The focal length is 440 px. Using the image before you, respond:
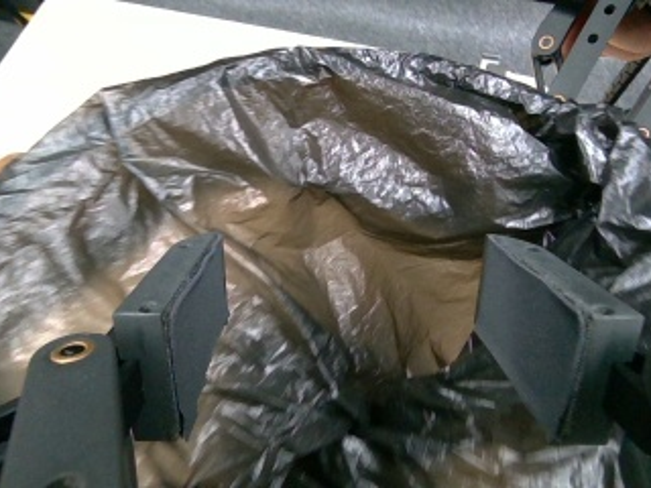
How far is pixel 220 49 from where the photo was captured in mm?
493

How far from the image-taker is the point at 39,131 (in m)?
0.450

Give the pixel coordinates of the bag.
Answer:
(373, 153)

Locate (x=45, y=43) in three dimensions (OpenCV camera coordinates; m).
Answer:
(-0.324, -0.233, 0.497)

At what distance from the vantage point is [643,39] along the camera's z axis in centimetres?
17.3

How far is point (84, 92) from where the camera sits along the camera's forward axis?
469mm

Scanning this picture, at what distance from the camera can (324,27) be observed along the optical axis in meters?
1.287

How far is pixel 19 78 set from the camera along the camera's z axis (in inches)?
18.79

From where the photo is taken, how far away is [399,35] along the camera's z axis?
1.276 meters

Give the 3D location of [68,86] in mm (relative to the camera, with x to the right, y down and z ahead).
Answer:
(-283, -173, 472)

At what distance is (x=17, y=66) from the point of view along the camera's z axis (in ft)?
1.588
